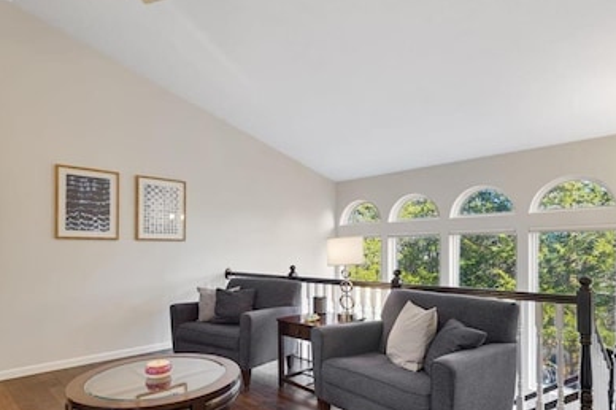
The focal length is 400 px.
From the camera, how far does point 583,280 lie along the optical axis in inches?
93.6

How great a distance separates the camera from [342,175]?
6.76m

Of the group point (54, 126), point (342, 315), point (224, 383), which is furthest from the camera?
point (54, 126)

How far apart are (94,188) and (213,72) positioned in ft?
5.79

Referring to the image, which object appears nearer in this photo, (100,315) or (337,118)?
(100,315)

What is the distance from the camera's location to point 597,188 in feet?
15.0

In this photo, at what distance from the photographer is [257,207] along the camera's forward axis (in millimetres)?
5714

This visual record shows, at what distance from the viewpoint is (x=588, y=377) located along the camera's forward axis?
2.41 m

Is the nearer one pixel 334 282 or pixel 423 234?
pixel 334 282

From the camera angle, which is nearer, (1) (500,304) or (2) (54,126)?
(1) (500,304)

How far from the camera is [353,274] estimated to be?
695 centimetres

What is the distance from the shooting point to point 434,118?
458cm

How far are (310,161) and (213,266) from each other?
91.6 inches

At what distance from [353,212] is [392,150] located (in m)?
1.70

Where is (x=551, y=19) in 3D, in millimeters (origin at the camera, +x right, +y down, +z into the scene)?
(1719, -1277, 3020)

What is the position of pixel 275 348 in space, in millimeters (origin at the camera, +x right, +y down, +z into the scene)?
(-313, 1384, 3630)

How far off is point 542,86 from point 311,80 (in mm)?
2148

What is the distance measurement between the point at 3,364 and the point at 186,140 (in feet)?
9.88

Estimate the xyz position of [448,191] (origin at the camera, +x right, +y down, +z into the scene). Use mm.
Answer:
(1961, -144, 5661)

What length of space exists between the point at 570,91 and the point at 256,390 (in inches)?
152

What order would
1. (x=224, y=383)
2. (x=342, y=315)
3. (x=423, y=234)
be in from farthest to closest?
(x=423, y=234) > (x=342, y=315) > (x=224, y=383)

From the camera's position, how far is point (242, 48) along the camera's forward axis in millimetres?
3993

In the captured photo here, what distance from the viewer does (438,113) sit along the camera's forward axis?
4.47m
